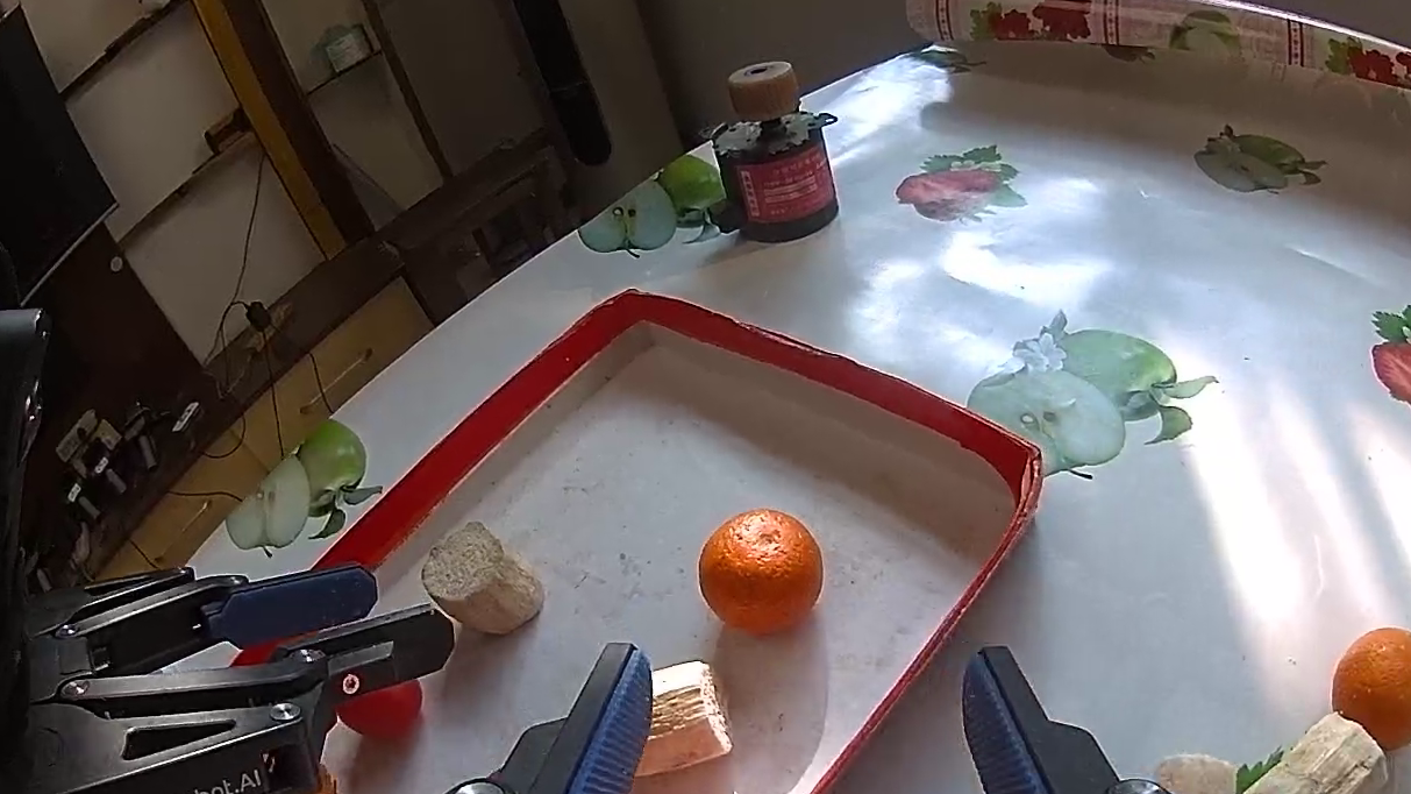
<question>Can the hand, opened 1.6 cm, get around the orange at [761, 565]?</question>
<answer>no</answer>
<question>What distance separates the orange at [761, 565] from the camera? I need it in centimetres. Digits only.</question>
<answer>19.8</answer>
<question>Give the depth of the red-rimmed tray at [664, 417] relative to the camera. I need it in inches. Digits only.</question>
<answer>11.4</answer>
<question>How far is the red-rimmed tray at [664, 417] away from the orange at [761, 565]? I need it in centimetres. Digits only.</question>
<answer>11.3</answer>
